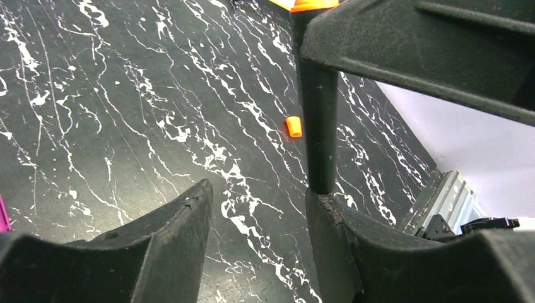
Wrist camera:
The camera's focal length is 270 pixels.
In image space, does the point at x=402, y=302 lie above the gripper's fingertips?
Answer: No.
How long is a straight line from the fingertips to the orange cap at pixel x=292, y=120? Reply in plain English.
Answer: Distance from the fingertips to the orange cap at pixel x=292, y=120: 0.315 m.
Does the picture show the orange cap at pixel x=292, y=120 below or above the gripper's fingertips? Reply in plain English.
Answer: The orange cap at pixel x=292, y=120 appears above the gripper's fingertips in the picture.
